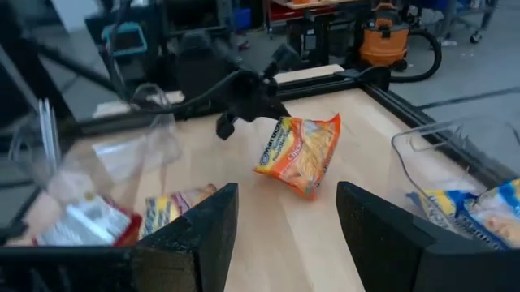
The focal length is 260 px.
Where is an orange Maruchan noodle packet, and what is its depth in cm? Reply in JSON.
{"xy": [296, 155], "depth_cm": 39.9}
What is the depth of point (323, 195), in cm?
40.2
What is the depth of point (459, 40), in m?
3.217
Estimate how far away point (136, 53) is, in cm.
237.3
